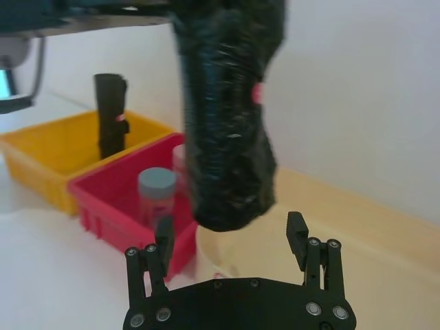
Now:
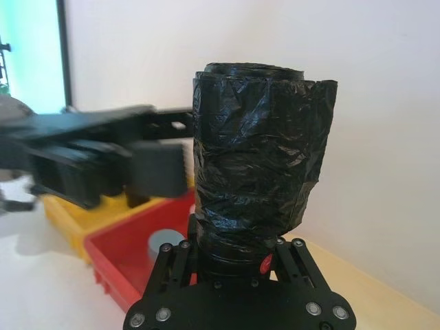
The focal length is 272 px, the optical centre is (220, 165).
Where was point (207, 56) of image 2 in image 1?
out of view
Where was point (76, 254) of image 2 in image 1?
[55, 207]
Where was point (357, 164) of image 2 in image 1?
[331, 91]
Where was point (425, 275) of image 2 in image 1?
[390, 185]
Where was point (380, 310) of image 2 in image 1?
[358, 218]
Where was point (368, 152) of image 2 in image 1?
[341, 78]
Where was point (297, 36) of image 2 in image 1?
out of view
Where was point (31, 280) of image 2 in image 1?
[9, 236]
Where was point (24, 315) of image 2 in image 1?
[10, 267]
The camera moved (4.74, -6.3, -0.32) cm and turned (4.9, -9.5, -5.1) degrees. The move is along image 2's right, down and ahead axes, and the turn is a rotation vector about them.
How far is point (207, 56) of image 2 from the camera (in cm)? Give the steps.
Same point in image 1: out of view, so can't triangulate
Estimated depth ≈ 53.2 cm
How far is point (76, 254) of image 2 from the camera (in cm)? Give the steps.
Same point in image 1: (55, 207)
Lens distortion: small
Corrected for the turn = (55, 207) rotated by (-4.9, 9.5, 5.1) degrees = (106, 215)
Shift in y = 215 - 254 = -39 px
Pixels from centre = 215 - 165 = 50 px
Depth = (focal length × move down - pixels from centre × move ahead) / shift = (272 × (-6.3) - 50 × (-0.32)) / (-39) = (-1713.6 - (-16)) / (-39) = -1697.6 / (-39) = 43.5 cm
